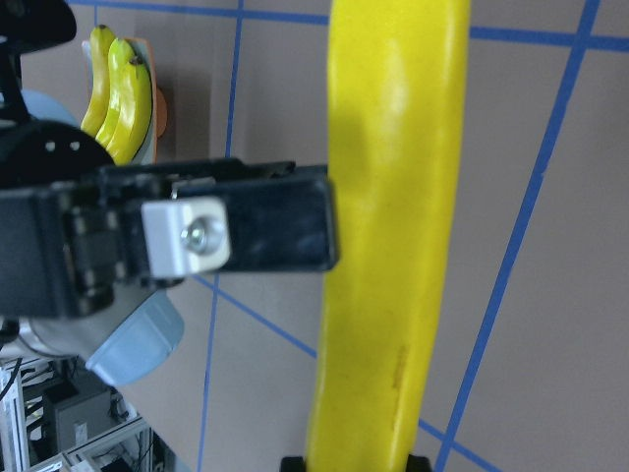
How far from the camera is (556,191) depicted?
14.61 inches

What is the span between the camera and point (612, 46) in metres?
0.330

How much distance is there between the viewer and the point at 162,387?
0.890 metres

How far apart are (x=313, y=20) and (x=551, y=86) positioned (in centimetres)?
26.7

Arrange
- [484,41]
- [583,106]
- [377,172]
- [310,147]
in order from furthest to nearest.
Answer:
[310,147]
[484,41]
[583,106]
[377,172]

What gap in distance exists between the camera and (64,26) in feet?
0.653

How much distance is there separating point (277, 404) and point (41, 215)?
62.1 centimetres

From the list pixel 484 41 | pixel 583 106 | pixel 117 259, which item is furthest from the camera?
pixel 484 41

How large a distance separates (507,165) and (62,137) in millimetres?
345

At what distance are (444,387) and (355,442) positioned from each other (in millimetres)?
366

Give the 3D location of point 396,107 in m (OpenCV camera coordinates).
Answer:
(0.021, -0.032, 0.114)

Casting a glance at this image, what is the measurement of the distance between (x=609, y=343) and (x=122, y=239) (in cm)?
39.5

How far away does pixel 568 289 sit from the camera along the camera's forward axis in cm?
37.8

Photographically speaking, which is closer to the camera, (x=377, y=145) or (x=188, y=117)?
(x=377, y=145)

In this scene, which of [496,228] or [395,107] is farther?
[496,228]

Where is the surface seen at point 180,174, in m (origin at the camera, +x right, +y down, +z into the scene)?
(-0.050, -0.022, 0.168)

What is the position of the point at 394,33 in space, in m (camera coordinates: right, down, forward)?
(0.019, -0.048, 0.108)

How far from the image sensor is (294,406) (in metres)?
0.635

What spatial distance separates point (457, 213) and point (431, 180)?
0.330m

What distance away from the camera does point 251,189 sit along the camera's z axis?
10.4 centimetres

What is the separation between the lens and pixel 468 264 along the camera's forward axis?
0.432 metres

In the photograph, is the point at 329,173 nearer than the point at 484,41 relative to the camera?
Yes

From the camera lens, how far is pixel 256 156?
603mm
